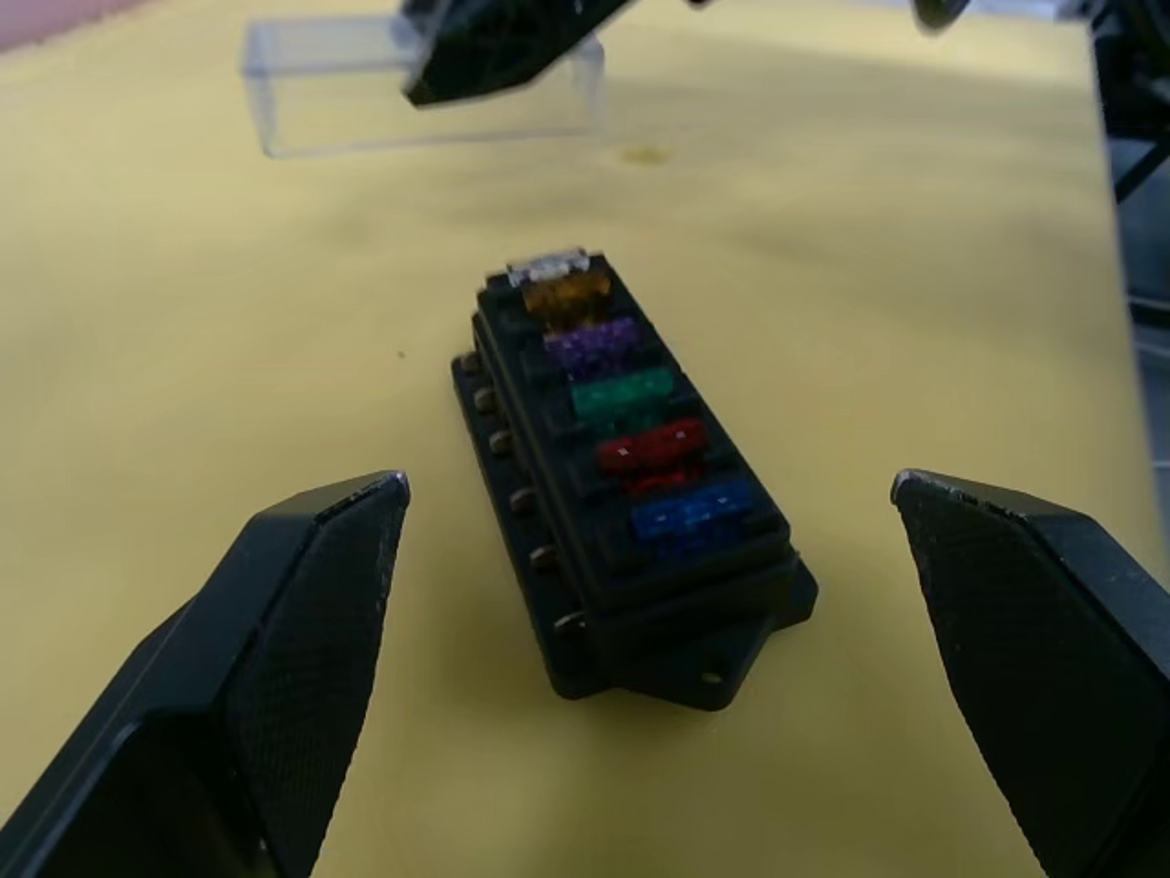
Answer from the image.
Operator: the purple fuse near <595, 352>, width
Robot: About 0.011 metres, judging by the image.
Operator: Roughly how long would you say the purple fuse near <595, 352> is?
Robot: Maybe 0.018 metres.
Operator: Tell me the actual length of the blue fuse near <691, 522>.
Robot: It comes to about 0.022 metres.
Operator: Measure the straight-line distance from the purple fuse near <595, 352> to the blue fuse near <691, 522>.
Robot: Close to 0.046 metres.
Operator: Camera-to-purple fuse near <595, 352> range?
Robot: Estimated at 0.153 metres.
